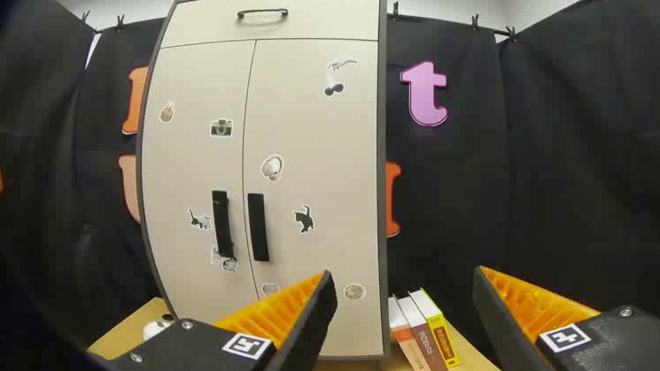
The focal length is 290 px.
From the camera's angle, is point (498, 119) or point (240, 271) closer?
point (240, 271)

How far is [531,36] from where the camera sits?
2.517 ft

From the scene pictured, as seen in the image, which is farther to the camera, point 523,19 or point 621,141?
point 523,19

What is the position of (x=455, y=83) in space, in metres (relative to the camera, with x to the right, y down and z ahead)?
(0.543, -0.505, 1.077)

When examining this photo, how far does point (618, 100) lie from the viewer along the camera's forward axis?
0.46 m

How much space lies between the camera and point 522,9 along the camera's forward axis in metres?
1.02

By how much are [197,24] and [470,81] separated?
1115 mm

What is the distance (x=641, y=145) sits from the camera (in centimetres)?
40.4

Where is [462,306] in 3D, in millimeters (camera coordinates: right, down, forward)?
(577, 686, 1133)

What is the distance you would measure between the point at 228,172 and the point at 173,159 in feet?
0.45

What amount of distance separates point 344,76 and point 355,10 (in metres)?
0.20

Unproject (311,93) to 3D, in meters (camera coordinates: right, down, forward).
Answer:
(-0.042, -0.203, 0.534)

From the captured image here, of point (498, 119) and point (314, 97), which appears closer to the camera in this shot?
point (314, 97)

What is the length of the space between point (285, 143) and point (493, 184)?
37.40 inches

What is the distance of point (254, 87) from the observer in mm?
534

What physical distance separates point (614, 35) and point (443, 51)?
2.533 feet

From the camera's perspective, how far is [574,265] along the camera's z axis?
0.63m

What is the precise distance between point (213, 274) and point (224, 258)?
60mm

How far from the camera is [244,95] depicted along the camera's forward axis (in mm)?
535

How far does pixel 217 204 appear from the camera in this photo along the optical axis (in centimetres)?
52.4

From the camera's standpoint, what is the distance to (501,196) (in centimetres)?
104.4
